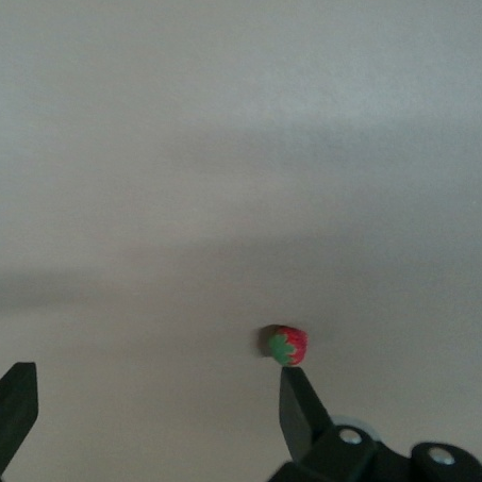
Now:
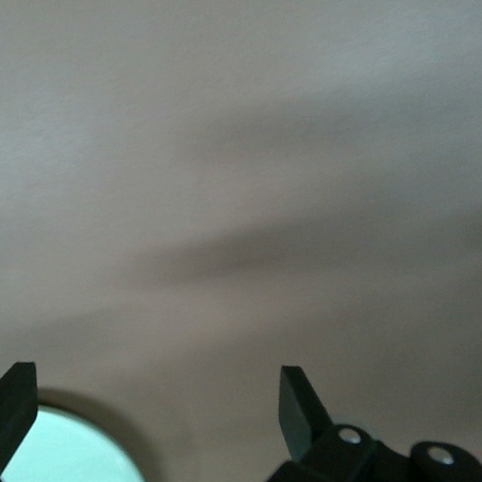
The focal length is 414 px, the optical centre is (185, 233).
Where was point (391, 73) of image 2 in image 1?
[24, 183]
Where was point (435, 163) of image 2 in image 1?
[65, 267]
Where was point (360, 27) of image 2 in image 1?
out of view
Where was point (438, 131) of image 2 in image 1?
[68, 240]
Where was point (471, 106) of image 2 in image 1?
[99, 224]
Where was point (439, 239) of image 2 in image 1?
[69, 333]
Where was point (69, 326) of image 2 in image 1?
out of view
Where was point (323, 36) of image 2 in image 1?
out of view
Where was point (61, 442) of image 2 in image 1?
out of view
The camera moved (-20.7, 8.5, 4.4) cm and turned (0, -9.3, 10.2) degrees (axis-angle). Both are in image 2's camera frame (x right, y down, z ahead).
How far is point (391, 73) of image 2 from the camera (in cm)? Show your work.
Match in image 1: (24, 183)
Lens distortion: small
With the camera's turn undone = (24, 183) rotated by (0, 9.3, -10.2) degrees = (91, 208)
Parallax in x = 91 − 391 = -300 px
Pixels from centre = 91 − 185 = -94 px
Depth = (focal length × move right − pixels from centre × move ahead) ÷ parallax = (414 × (-20.7) − (-94) × 4.4) ÷ (-300) = (-8569.8 − (-413.6)) ÷ (-300) = -8156.2 ÷ (-300) = 27.2 cm
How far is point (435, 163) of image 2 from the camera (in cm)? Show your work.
Match in image 1: (65, 267)
Lens distortion: small
With the camera's turn undone = (65, 267) rotated by (0, 9.3, -10.2) degrees = (142, 280)
Parallax in x = 142 − 435 = -293 px
Pixels from centre = 142 − 185 = -43 px
Depth = (focal length × move right − pixels from centre × move ahead) ÷ parallax = (414 × (-20.7) − (-43) × 4.4) ÷ (-293) = (-8569.8 − (-189.2)) ÷ (-293) = -8380.6 ÷ (-293) = 28.6 cm
